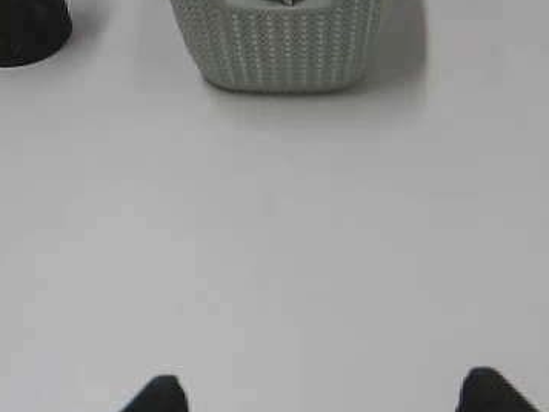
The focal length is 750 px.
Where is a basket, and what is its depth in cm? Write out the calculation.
Position in the image: (254, 45)
Edges: (176, 13), (385, 13)
Size in pixels = 385 - 176 = 209 px
Actual size ~ 13.0 cm
Depth = focal length * actual size / size in pixels = 750 * 13.0 / 209 = 46.7 cm
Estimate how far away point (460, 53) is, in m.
0.539
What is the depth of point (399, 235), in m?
0.438
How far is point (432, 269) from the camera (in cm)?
42.2
